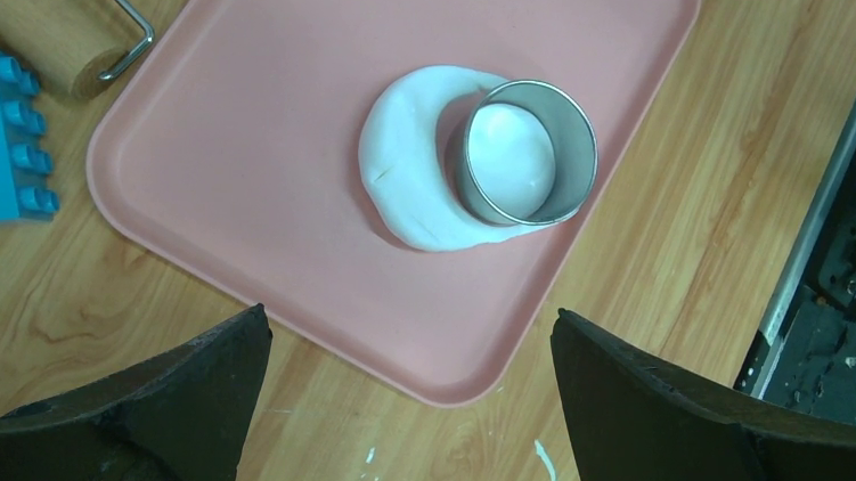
Distance from the claw tips to the pink tray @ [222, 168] is estimated at 13 cm.
To bring the tool in line with the wooden roller, nudge it left.
From the fingertips, the distance to the white dough @ [428, 219] comes to 10 cm.
The forward offset of the wooden roller from the gripper's fingertips along the approach axis is 10 cm.
